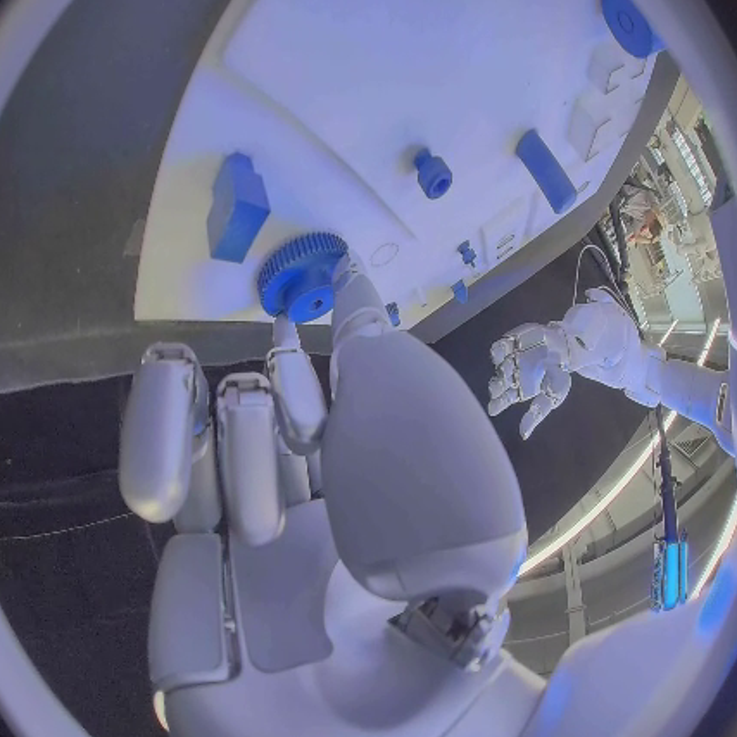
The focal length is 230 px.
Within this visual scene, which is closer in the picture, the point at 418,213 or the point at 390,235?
the point at 418,213

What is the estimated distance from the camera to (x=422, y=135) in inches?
2.81

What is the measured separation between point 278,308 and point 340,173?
7.0cm

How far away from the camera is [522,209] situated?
183 mm

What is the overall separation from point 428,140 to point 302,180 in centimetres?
5.4

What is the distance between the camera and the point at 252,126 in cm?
5.3

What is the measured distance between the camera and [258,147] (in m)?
0.060

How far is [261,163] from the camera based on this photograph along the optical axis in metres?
0.065

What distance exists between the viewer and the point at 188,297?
100mm

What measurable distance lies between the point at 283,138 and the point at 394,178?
0.157 feet

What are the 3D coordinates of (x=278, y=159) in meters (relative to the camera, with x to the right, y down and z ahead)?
(-0.032, -0.062, 0.068)

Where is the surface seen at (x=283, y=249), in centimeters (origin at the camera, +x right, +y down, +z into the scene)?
(-4.2, -4.9, 10.7)

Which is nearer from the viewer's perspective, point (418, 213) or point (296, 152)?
point (296, 152)

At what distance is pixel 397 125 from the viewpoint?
0.064 m

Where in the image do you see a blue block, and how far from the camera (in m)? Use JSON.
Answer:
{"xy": [237, 207], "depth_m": 0.052}

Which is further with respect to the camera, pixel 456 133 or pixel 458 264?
pixel 458 264

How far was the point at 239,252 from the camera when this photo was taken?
2.58 inches
